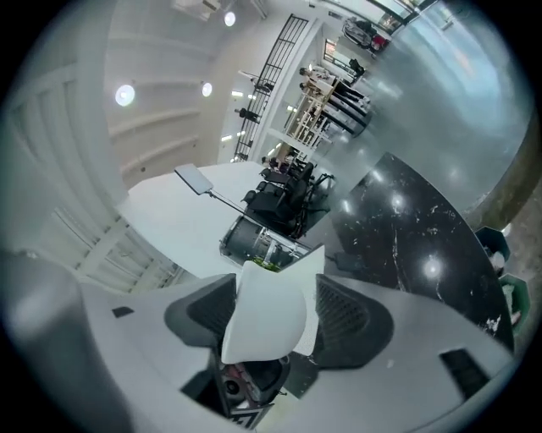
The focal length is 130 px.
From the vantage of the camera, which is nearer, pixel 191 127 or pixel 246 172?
pixel 246 172

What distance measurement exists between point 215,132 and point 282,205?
20.947ft

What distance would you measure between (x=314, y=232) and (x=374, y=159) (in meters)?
1.377

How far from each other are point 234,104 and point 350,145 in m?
5.783

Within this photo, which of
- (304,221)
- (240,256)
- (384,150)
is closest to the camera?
(384,150)

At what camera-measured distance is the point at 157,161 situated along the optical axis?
14.280 feet

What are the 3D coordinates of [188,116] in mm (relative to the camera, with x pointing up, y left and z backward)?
(4590, 3951, -4517)

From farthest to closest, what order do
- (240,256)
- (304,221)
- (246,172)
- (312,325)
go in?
(246,172) > (304,221) > (240,256) > (312,325)

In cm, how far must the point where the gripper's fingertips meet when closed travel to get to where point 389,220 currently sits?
24.9

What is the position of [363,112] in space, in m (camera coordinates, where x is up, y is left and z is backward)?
(1.785, -1.623, -1.620)

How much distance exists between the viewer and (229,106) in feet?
15.932

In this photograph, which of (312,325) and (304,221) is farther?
(304,221)

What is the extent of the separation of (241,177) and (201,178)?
2158 millimetres

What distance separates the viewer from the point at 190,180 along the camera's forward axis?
124.2cm

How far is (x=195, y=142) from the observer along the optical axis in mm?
5795

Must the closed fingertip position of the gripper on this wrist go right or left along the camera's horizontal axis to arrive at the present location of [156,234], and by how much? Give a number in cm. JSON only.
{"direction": "left", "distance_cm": 133.5}

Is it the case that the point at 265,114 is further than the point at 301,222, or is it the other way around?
the point at 265,114

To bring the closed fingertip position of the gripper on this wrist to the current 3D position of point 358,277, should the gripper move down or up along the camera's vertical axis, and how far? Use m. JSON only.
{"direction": "down", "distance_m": 0.071}

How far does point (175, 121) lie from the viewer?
412.8 centimetres

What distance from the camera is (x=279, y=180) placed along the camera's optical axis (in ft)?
7.442

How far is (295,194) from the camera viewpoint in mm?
1858

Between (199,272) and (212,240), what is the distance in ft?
1.423

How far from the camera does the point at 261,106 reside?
4764 mm

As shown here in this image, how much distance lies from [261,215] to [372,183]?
6.171 feet

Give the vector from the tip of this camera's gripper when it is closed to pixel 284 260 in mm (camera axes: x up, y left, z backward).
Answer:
(-206, -78, -573)

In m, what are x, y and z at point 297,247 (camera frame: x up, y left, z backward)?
(-0.162, -0.121, -0.590)

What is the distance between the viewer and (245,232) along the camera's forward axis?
1.710 m
